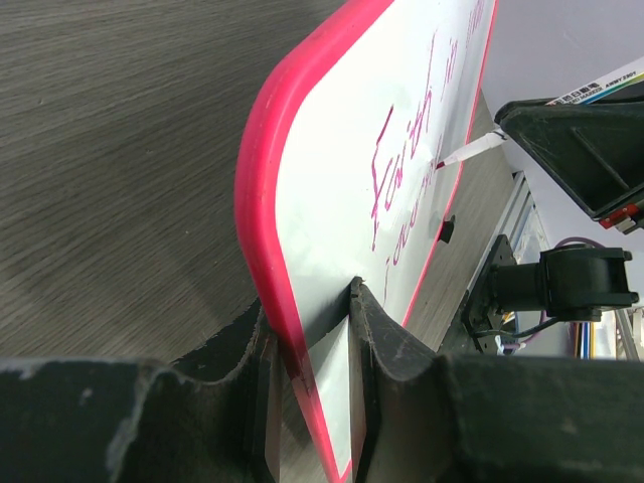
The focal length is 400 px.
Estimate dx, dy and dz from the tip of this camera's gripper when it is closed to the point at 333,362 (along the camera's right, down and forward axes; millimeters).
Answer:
(7, 28, 3)

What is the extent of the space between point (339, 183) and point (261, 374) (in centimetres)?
5.2

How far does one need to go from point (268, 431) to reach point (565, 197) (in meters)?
0.799

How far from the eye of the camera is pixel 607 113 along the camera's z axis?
0.698 ft

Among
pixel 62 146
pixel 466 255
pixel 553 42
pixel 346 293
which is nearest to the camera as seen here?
pixel 346 293

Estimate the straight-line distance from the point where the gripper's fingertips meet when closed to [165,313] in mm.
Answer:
110

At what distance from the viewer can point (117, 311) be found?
0.200 m

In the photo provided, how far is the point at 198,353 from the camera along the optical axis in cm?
8.1

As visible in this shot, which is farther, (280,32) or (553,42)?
(553,42)

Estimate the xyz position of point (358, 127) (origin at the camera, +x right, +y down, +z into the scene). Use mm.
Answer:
(10, -31, 106)

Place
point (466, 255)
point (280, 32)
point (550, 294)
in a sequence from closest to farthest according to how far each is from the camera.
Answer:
point (280, 32) < point (550, 294) < point (466, 255)

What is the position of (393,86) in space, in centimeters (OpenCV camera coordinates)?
(2.3, -5.1, 12.6)

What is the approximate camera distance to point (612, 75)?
21.5 cm

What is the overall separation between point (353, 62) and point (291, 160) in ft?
0.105

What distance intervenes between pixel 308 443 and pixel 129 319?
15.4 centimetres

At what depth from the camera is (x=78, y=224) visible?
19.3cm

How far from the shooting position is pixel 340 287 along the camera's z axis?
0.437 ft

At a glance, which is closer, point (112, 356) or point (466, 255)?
point (112, 356)

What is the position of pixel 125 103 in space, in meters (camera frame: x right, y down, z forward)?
(-0.110, -0.078, 0.217)

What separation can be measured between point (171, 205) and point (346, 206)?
14.8 cm

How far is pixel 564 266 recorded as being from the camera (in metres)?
0.454

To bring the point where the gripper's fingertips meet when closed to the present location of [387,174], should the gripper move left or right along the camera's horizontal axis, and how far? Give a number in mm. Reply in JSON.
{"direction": "right", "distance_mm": 28}

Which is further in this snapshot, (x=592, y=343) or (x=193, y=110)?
(x=592, y=343)

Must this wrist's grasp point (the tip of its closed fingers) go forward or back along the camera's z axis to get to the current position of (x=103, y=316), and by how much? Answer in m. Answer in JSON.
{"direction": "forward", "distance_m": 0.045}

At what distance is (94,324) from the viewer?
19.1cm

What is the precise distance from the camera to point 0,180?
0.173m

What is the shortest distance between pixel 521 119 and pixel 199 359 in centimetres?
22.5
